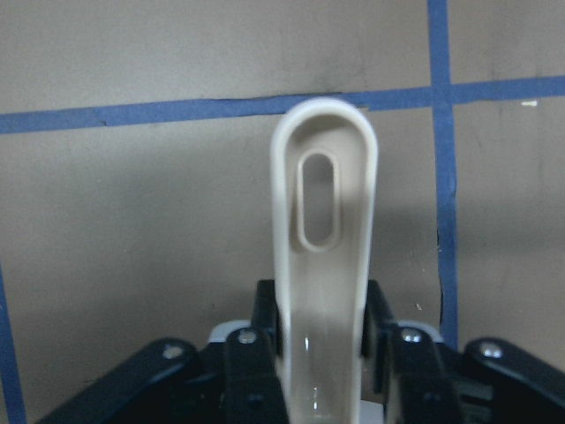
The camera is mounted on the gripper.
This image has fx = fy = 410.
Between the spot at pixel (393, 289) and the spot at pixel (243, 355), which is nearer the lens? the spot at pixel (243, 355)
